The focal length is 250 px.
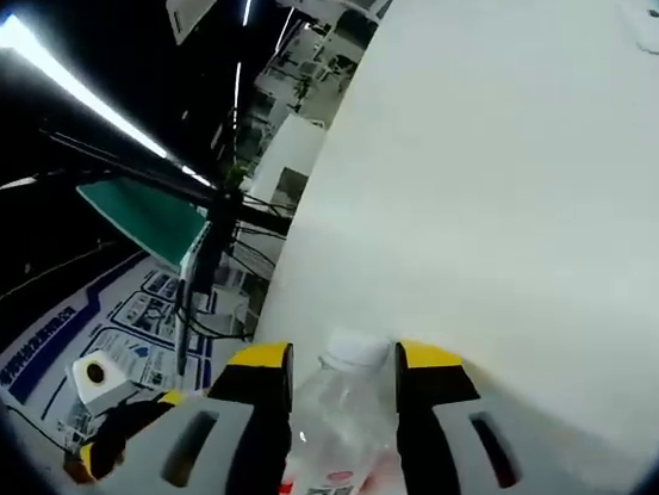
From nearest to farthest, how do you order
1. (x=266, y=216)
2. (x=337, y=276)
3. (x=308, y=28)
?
(x=337, y=276)
(x=266, y=216)
(x=308, y=28)

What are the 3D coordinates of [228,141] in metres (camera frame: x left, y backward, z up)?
(2.259, -4.869, 2.295)

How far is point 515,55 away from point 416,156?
0.111 metres

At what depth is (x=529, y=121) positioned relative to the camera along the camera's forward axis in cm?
8.4

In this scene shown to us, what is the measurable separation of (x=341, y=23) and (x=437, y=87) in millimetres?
3309

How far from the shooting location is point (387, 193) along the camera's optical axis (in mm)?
190

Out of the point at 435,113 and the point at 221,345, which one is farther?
the point at 221,345

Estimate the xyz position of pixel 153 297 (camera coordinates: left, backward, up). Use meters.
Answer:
(2.450, -2.821, -0.740)

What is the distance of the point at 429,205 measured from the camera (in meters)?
0.144

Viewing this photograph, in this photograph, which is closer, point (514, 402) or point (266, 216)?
point (514, 402)

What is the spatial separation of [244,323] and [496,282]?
2.158m

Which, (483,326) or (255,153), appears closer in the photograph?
(483,326)

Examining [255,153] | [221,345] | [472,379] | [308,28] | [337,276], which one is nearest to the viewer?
[472,379]

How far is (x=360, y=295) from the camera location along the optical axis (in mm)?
183

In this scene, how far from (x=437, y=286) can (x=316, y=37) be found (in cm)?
539.8

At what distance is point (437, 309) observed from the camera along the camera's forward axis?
0.380ft

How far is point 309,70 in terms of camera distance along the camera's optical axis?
12.219 ft

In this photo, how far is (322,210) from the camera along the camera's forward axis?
31.3 centimetres

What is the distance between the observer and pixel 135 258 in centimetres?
353.9

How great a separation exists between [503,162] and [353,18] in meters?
3.323

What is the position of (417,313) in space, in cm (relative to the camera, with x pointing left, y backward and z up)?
(-4.7, -12.8, -3.6)

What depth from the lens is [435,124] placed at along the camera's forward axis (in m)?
0.157

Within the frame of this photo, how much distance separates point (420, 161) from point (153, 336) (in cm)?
293.4
